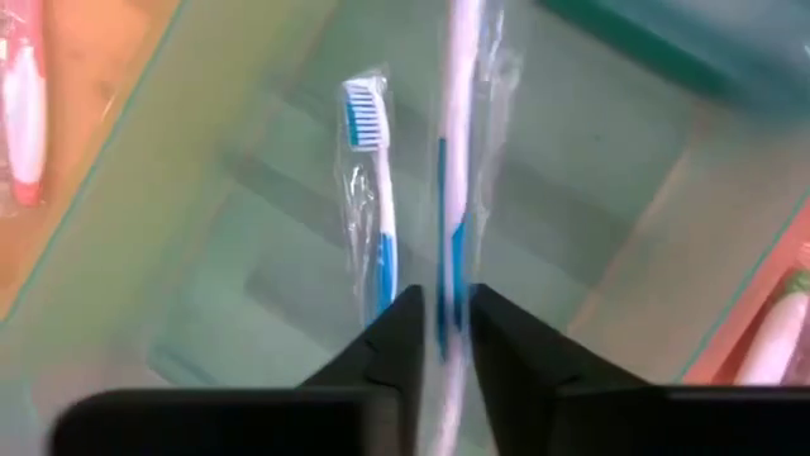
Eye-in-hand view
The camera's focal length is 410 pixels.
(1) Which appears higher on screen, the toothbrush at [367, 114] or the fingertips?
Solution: the toothbrush at [367, 114]
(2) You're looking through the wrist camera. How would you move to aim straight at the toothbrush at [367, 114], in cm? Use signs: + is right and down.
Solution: (-2.9, -4.0)
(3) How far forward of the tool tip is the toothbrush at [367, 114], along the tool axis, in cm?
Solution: 7.2
